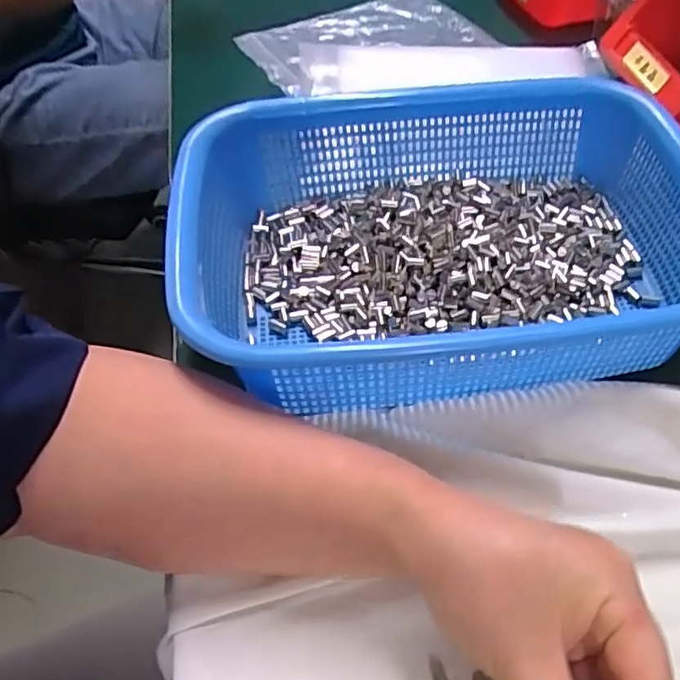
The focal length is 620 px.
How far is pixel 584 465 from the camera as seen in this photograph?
0.284 meters

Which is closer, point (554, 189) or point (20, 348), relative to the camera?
point (20, 348)

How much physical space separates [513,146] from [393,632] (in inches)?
12.39

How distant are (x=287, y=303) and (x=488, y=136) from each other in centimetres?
17.4

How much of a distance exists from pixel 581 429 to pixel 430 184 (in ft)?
0.686

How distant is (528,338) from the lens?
0.858 feet

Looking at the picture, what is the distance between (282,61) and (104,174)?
487 mm

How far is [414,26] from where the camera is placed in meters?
0.630

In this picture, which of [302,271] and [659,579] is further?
[302,271]

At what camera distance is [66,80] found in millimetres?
964

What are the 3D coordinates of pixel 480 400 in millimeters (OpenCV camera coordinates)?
(72, 31, 301)

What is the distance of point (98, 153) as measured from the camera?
3.156 feet

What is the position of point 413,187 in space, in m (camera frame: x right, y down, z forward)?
(0.052, -0.101, 0.423)

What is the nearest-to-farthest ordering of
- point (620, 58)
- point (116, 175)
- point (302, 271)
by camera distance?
point (302, 271) → point (620, 58) → point (116, 175)

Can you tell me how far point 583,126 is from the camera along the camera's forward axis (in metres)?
0.399

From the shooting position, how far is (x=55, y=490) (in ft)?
0.888

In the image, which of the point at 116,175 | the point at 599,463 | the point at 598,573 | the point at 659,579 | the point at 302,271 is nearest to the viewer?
the point at 598,573

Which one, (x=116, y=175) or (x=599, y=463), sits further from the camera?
(x=116, y=175)

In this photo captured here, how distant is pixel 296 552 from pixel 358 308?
6.31 inches

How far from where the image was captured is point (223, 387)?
0.955 feet

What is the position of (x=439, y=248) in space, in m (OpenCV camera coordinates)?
(0.063, -0.055, 0.380)

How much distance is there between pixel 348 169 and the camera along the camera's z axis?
1.400ft

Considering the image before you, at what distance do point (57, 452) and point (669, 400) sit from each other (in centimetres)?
26.3
